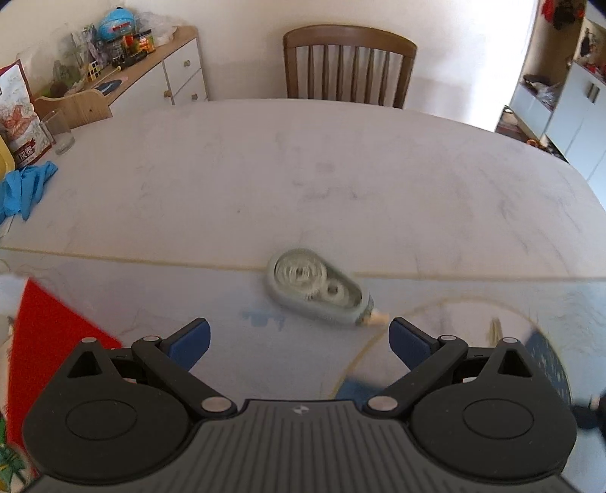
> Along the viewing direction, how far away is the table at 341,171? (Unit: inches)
Around 11.6 inches.
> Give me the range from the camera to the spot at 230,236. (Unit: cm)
Estimated at 24.6 centimeters.
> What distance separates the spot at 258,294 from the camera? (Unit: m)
That's 0.215 meters.
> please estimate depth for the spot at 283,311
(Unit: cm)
It's roughly 20.7 centimeters from the lens.
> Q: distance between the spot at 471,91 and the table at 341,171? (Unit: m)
It comes to 1.052 meters.
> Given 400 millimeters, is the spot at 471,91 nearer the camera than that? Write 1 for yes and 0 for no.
0
